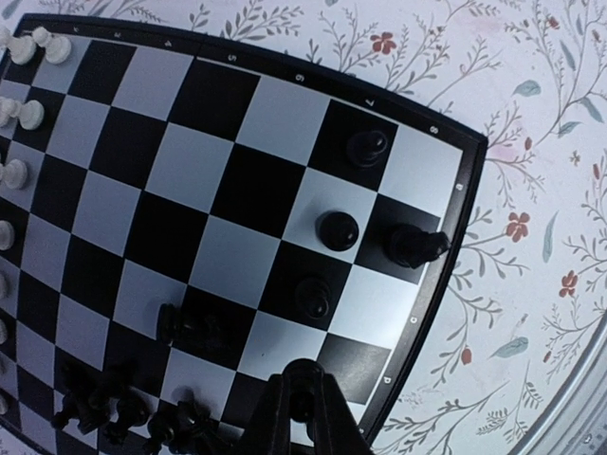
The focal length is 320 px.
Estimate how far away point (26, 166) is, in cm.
12.4
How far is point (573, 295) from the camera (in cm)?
15.6
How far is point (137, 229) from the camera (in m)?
0.129
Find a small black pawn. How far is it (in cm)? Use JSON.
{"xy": [313, 291], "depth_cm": 12.9}
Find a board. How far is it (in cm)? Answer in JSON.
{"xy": [184, 155], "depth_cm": 12.9}
